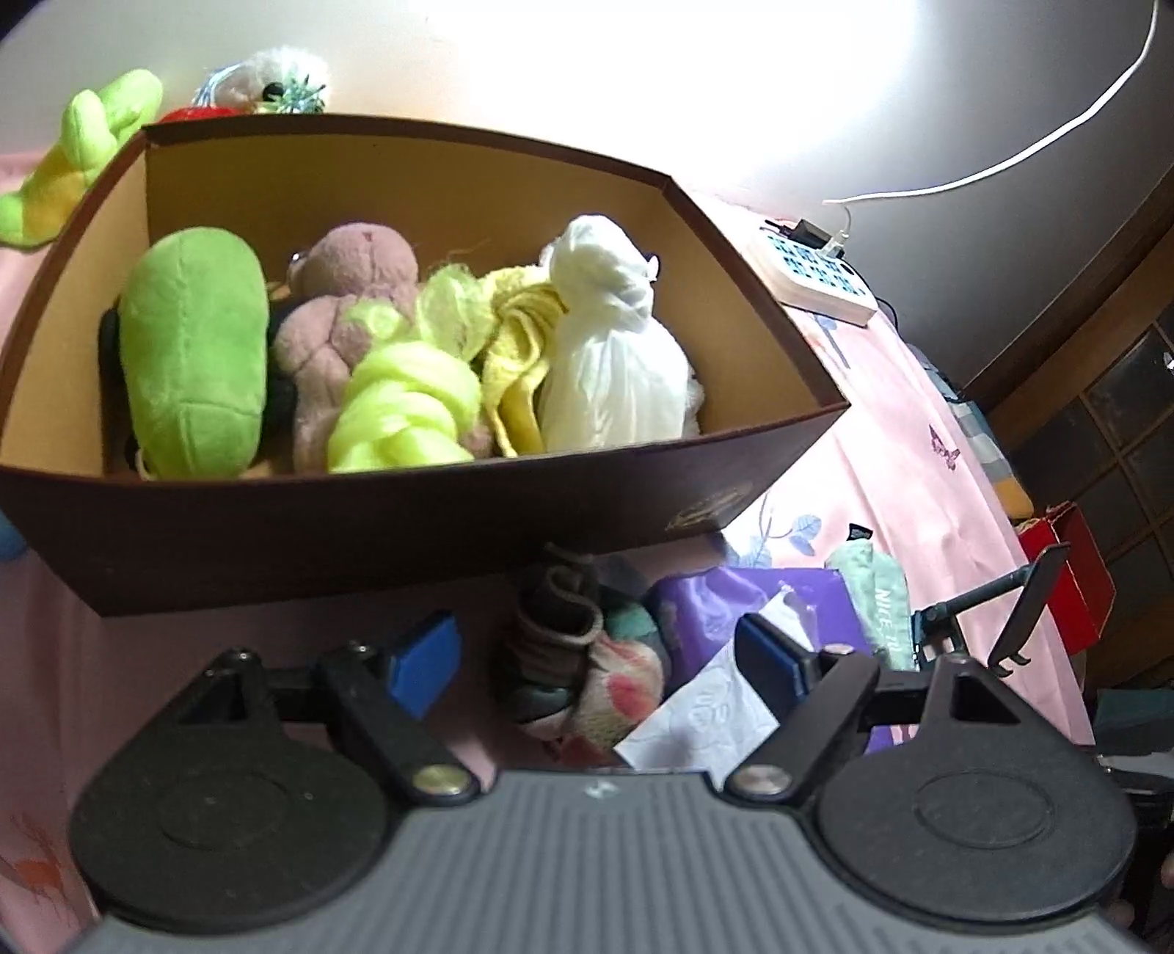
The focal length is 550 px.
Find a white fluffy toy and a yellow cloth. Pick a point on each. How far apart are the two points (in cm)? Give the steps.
White fluffy toy: at (279, 80), depth: about 27.8 cm
Yellow cloth: at (513, 352), depth: about 23.5 cm
Difference across the image: about 33.6 cm
Depth difference = 27.8 - 23.5 = 4.3 cm
Distance = sqrt(difference across the image^2 + depth difference^2) = sqrt(33.6^2 + 4.3^2) = 33.9 cm
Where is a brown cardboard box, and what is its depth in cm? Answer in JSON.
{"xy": [366, 529], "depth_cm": 14.0}
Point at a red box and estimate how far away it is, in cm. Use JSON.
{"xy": [1071, 579], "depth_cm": 51.3}
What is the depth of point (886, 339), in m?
0.587
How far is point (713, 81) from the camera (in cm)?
46.4
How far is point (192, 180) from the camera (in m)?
0.182
